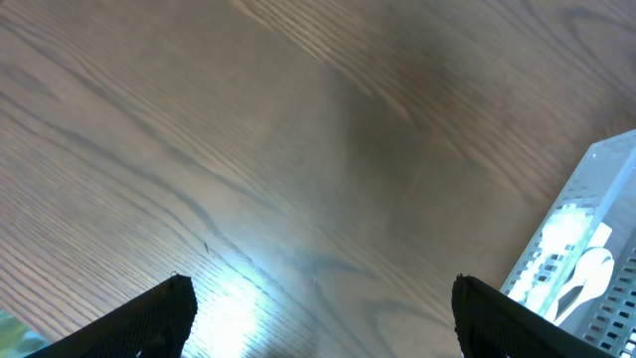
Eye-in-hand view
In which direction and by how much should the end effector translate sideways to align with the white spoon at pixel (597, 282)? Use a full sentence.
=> Seen from the wrist camera, the white spoon at pixel (597, 282) is offset from the fingertips by 32.6 cm right.
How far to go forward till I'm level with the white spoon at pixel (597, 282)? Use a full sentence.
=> The white spoon at pixel (597, 282) lies ahead of the gripper tips, along the gripper axis, by 21.3 cm.
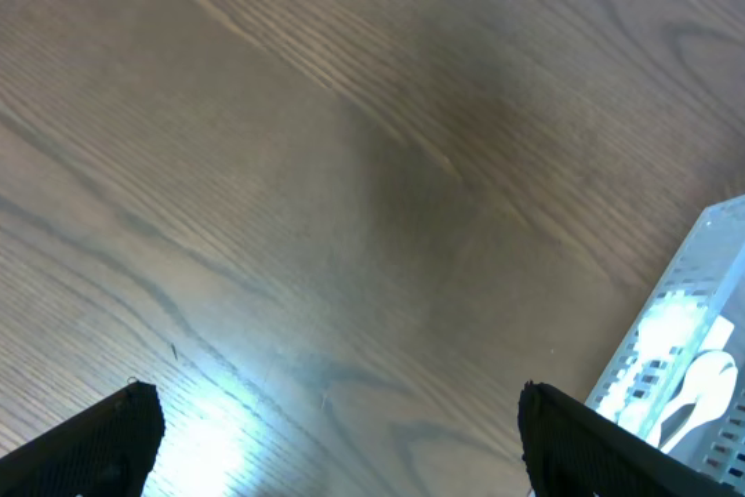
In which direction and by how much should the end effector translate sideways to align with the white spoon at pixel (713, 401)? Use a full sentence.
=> Seen from the wrist camera, the white spoon at pixel (713, 401) is offset from the fingertips by 32.1 cm right.
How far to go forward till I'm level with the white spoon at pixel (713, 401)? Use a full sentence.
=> The white spoon at pixel (713, 401) lies ahead of the gripper tips, along the gripper axis, by 21.1 cm.
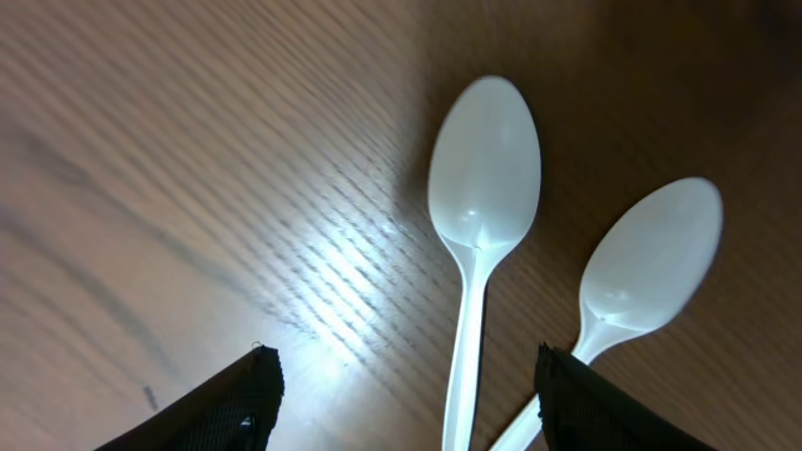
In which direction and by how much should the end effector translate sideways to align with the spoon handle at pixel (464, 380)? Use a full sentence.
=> Seen from the wrist camera, the spoon handle at pixel (464, 380) is offset from the fingertips by 2.5 cm right.
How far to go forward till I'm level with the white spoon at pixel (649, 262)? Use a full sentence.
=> The white spoon at pixel (649, 262) lies ahead of the gripper tips, along the gripper axis, by 5.0 cm.
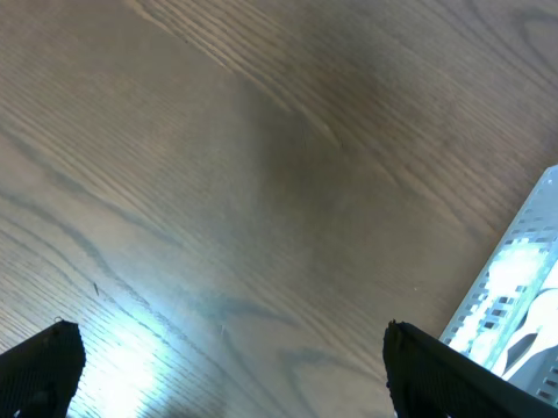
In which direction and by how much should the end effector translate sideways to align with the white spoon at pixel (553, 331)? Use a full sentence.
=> Seen from the wrist camera, the white spoon at pixel (553, 331) is offset from the fingertips by 32.7 cm right.
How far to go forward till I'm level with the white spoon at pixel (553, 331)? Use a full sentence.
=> The white spoon at pixel (553, 331) lies ahead of the gripper tips, along the gripper axis, by 21.3 cm.
